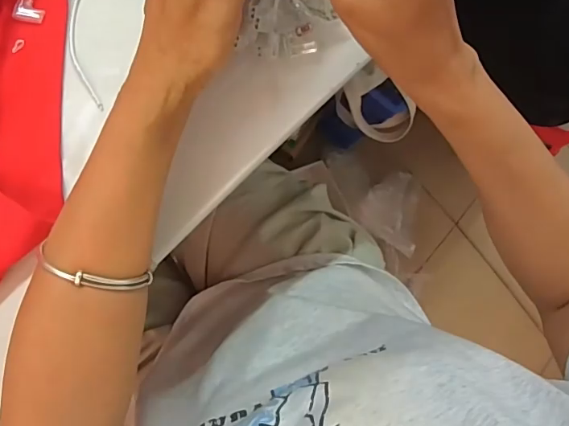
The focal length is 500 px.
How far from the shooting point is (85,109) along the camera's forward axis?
0.297 meters

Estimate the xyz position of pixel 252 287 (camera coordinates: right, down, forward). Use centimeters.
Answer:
(-3.3, 7.8, 51.4)

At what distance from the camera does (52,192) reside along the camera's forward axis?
0.282 meters

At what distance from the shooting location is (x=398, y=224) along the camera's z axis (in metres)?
1.145

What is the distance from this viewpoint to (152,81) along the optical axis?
23.8 cm

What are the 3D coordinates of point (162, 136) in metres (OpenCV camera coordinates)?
(-0.061, -0.039, 0.245)

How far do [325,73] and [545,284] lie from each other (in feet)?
0.699

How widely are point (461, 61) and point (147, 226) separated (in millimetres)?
196

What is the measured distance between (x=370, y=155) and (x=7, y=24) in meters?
0.929

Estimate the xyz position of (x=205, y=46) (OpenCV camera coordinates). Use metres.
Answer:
(-0.038, -0.083, 0.236)

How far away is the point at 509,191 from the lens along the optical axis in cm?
27.9

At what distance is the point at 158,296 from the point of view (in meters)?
0.560

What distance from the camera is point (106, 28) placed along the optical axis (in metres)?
0.306

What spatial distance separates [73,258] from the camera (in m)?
0.229

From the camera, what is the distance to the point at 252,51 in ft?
1.017
